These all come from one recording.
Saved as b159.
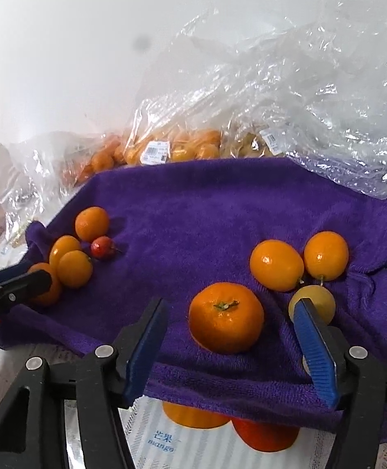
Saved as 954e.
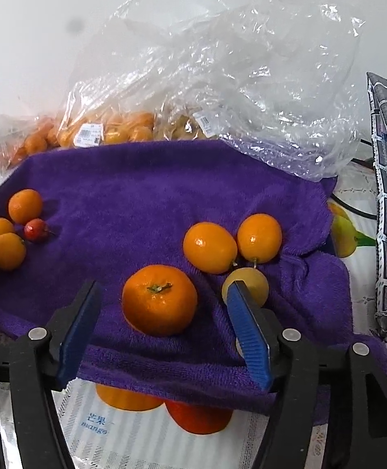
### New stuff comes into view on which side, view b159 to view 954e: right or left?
Right.

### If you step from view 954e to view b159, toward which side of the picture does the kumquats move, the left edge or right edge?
Right edge.

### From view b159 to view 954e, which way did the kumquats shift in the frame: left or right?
Left.

